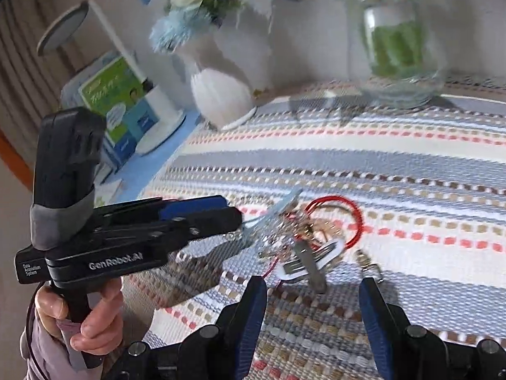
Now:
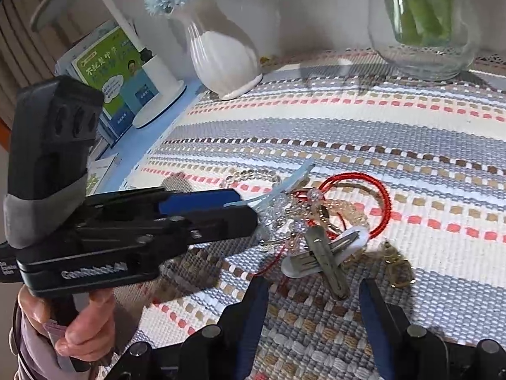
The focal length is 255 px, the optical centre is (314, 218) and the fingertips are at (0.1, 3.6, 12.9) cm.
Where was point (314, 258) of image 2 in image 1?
[301, 264]
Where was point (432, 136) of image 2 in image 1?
[402, 160]
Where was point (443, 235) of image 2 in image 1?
[407, 243]
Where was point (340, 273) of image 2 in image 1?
[321, 276]
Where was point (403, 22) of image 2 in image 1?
[378, 57]
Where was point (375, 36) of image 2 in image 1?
[354, 71]
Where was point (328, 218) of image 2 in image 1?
[313, 233]
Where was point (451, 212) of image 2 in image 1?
[415, 224]
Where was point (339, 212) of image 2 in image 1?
[322, 228]
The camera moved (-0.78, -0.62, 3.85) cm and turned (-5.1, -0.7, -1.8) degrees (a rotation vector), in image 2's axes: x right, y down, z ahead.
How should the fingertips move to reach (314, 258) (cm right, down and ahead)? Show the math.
In image 1: (301, 264)
Lens distortion: small
Corrected for the turn = (301, 264) rotated by (5.1, 0.7, 1.8) degrees = (303, 240)
Disparity in y = 240 − 258 = -18 px
Pixels from centre = 240 − 218 = 22 px
Depth = (focal length × move down − pixels from centre × move ahead) / disparity = (255 × (-0.62) − 22 × 3.85) / (-18) = (-158.1 − 84.7) / (-18) = -242.8 / (-18) = 13.5 cm
Right of the camera = (x − centre x) × depth / focal length = (314 − 314) × 13.5 / 255 = 0.0 cm
Down from the camera = (y − centre y) × depth / focal length = (258 − 218) × 13.5 / 255 = 2.1 cm
From the fingertips = (right, down, depth) − fingertips = (0.0, 2.1, 13.5) − (0.1, 3.6, 12.9) = (-0.1, -1.5, 0.6) cm
If I closed now, would that point be between the fingertips? maybe
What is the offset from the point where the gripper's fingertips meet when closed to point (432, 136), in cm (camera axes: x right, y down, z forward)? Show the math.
In image 1: (402, 160)
Lens distortion: too large to triangulate
Estimated depth ≈ 18.5 cm
Right of the camera ≈ 9.7 cm
Down from the camera ≈ -6.8 cm
From the fingertips = (right, down, depth) − fingertips = (9.7, -6.8, 18.5) − (0.1, 3.6, 12.9) = (9.6, -10.4, 5.6) cm
If I closed now, would that point be between the fingertips? no
